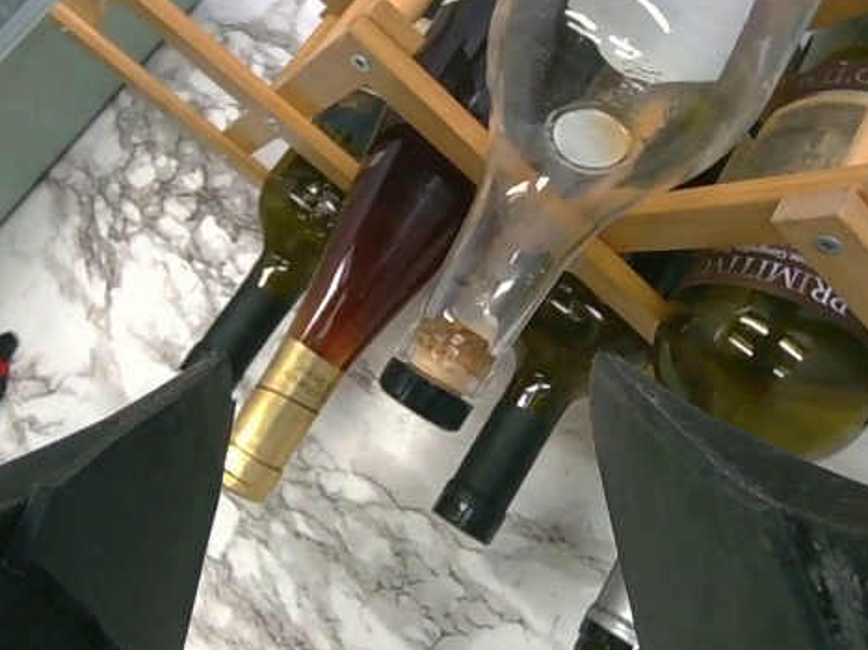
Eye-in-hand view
So is the wine rack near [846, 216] left of the fingers, or right of them? Use a full sentence.

With respect to the fingers, the wine rack is located on the right.

Work out how far the wine bottle near [407, 199] is from the camera's viewpoint. Use a full sentence.

In this image, the depth of the wine bottle near [407, 199] is roughly 297 millimetres.

How far forward along the approach axis does the wine rack sit relative to the gripper's fingertips? Use a full sentence.

The approach-axis offset between the TCP and the wine rack is 41 millimetres.

